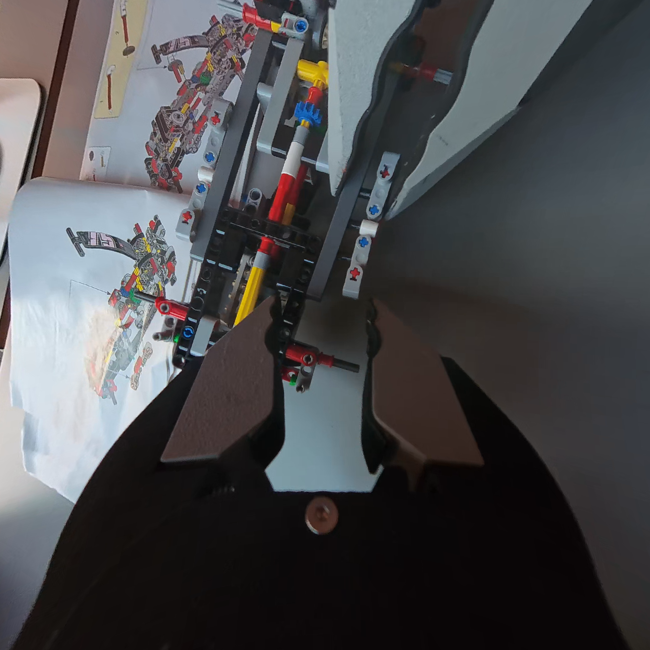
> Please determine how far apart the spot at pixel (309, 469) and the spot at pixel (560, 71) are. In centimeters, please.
21.4 centimeters
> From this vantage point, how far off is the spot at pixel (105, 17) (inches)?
10.7 inches
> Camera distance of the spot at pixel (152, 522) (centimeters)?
5.2 centimeters
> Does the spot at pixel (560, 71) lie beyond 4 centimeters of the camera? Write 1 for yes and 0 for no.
1
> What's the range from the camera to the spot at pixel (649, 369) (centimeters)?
12.8 centimeters
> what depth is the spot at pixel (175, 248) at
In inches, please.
7.7 inches
